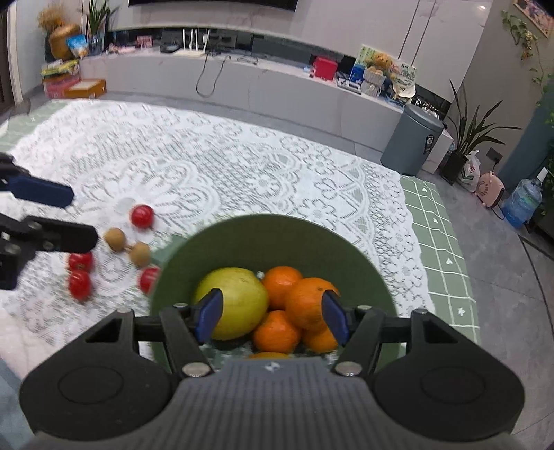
1. The green checked cloth at (x=447, y=242) further away than point (x=257, y=31)? True or false?
False.
2. Camera distance of the green bowl at (x=277, y=235)? A rough figure will do. Spell it out.
Twenty-five centimetres.
3. Tell me how far into the scene the yellow-green fruit at (x=239, y=298) sits, measured from the camera. A rough figure will do. Spell it out.
Twenty centimetres.
4. Which sits closer to the camera, point (x=333, y=268) or point (x=270, y=163), in this frame?
Point (x=333, y=268).
5. How far back from the lens is point (x=367, y=134)? A rough figure will do. Spell it out.
One hundred forty-five centimetres.
6. Compare point (x=158, y=162) with point (x=445, y=129): which one is closer to the camera?
Point (x=158, y=162).
7. Please tell me the depth of point (x=216, y=96) as seen from the camera. A rough figure will do. Spell it out.
One hundred forty-five centimetres.
